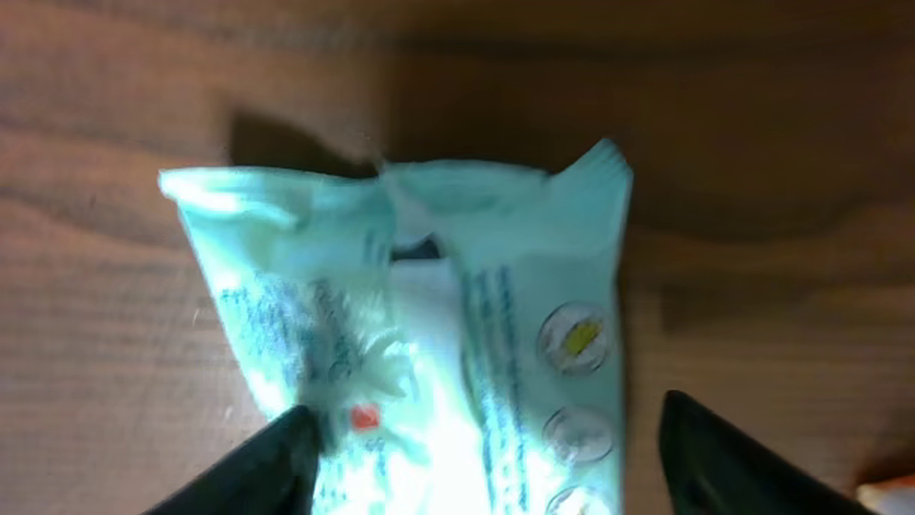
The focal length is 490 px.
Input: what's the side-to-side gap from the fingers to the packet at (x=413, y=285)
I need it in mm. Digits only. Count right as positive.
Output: -11
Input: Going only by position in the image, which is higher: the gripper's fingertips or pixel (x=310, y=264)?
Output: pixel (x=310, y=264)
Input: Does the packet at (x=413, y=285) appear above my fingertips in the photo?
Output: yes
